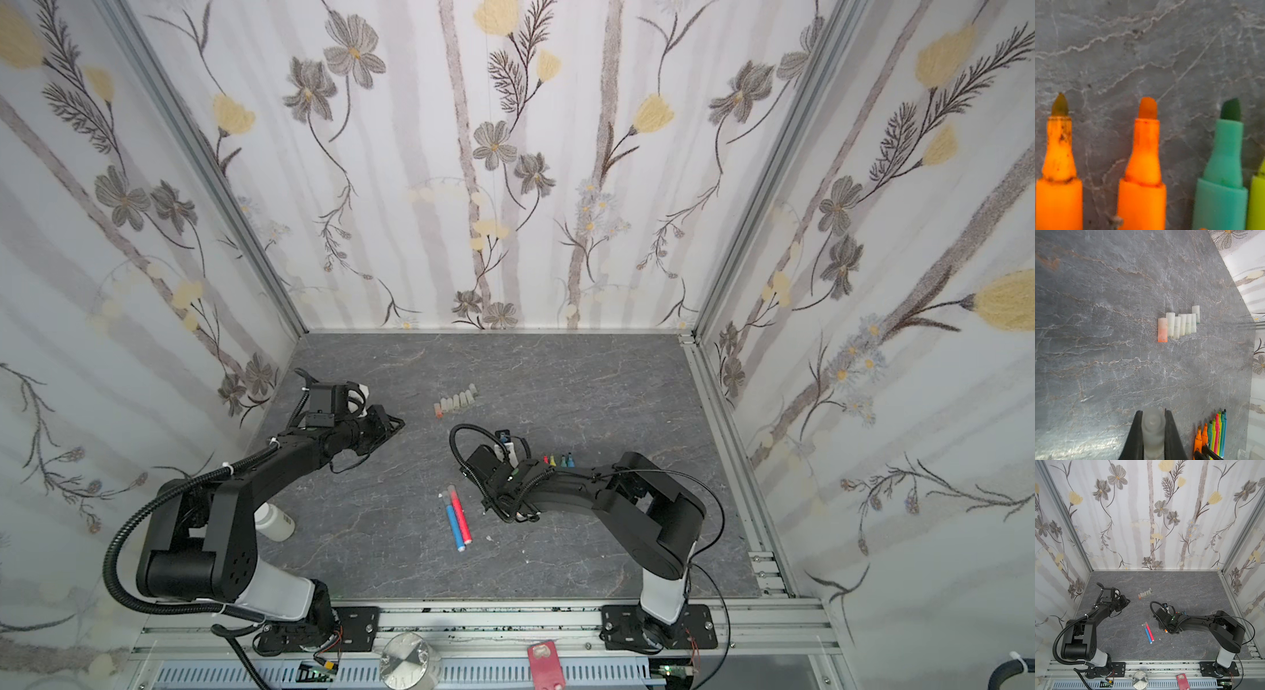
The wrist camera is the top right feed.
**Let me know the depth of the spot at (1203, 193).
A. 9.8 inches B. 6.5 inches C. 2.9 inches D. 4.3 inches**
D. 4.3 inches

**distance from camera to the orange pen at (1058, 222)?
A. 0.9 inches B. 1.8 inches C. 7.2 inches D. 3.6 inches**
D. 3.6 inches

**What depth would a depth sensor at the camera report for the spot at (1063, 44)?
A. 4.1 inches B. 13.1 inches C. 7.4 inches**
A. 4.1 inches

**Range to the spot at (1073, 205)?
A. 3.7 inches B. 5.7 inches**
A. 3.7 inches

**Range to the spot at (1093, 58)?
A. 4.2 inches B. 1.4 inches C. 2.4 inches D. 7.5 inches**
A. 4.2 inches

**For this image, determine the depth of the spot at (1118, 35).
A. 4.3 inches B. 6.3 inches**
A. 4.3 inches

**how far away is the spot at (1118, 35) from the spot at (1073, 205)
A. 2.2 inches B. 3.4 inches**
A. 2.2 inches

